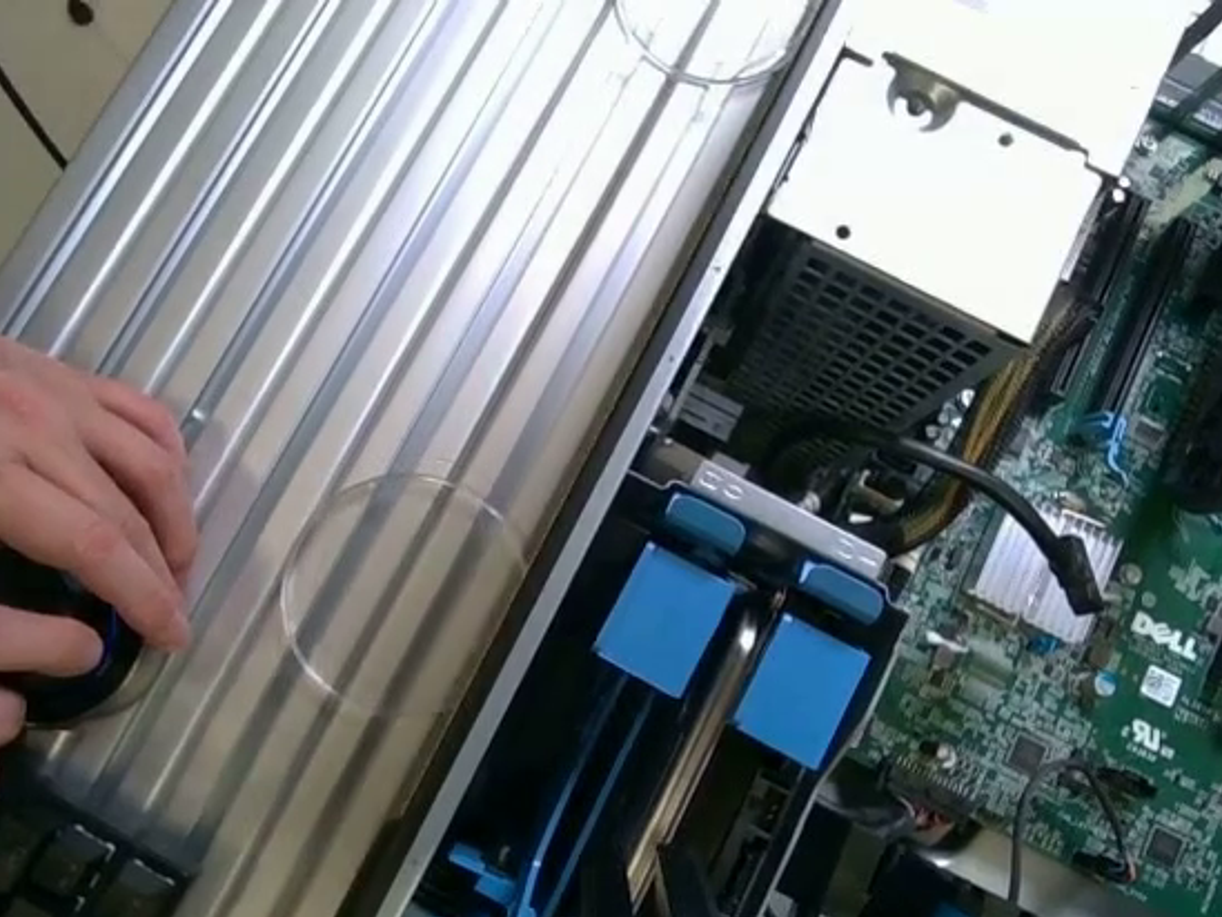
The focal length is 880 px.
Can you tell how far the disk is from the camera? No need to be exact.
181mm or so.

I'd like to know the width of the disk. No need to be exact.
I'd put it at 21mm.

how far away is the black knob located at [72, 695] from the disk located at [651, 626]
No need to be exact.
Just about 230mm.

